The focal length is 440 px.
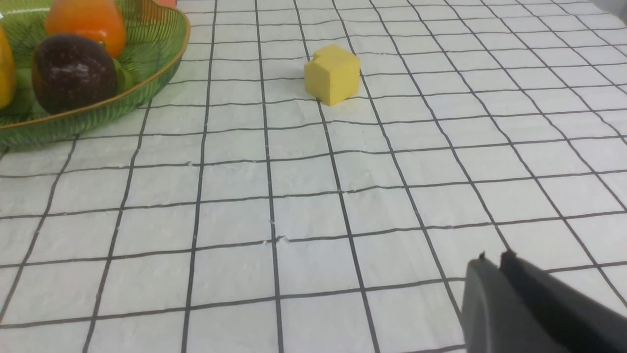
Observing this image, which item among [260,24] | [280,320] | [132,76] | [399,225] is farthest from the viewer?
[260,24]

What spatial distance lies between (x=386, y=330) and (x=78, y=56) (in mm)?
291

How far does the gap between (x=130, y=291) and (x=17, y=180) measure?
138mm

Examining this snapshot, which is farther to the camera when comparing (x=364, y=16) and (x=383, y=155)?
(x=364, y=16)

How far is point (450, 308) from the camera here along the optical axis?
0.788 ft

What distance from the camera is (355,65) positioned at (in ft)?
1.232

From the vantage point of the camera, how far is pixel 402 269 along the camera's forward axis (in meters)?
0.259

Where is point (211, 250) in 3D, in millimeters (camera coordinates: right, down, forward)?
(-67, 40, 266)

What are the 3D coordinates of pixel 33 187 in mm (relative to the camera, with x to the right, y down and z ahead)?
(-197, 2, 304)

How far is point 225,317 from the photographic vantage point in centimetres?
23.4

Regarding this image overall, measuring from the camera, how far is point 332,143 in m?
0.346

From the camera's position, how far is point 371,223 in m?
0.285

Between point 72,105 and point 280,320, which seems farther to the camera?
point 72,105

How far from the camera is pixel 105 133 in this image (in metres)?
0.351

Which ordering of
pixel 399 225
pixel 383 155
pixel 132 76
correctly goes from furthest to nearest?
pixel 132 76 → pixel 383 155 → pixel 399 225

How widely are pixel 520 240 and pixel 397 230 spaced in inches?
3.00

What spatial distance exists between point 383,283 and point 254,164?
0.133m

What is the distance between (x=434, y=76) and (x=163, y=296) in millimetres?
316

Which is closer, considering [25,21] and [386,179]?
[386,179]

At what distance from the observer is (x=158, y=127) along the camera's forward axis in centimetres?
35.9

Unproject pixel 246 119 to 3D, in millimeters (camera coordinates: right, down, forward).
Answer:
(-64, -54, 370)

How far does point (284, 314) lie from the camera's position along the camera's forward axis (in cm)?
23.6

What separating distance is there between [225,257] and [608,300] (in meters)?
0.217
